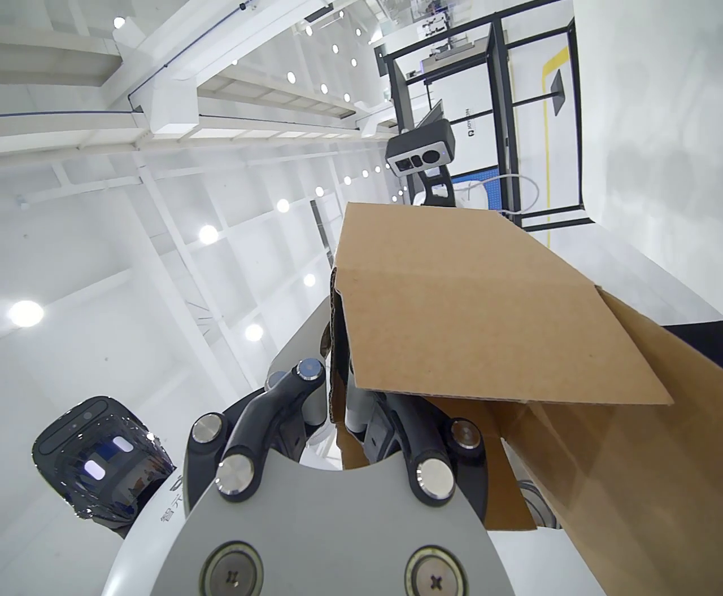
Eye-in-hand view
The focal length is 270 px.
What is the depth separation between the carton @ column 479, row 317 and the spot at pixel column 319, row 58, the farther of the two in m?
4.82 meters
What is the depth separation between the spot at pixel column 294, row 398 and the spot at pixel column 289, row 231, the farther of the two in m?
4.80 meters
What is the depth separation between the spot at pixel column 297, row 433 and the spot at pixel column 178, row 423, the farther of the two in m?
3.21 meters
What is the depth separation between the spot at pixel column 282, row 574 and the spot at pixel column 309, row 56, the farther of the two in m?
4.72 meters
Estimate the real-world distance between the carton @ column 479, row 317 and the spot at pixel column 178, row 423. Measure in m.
4.16 meters
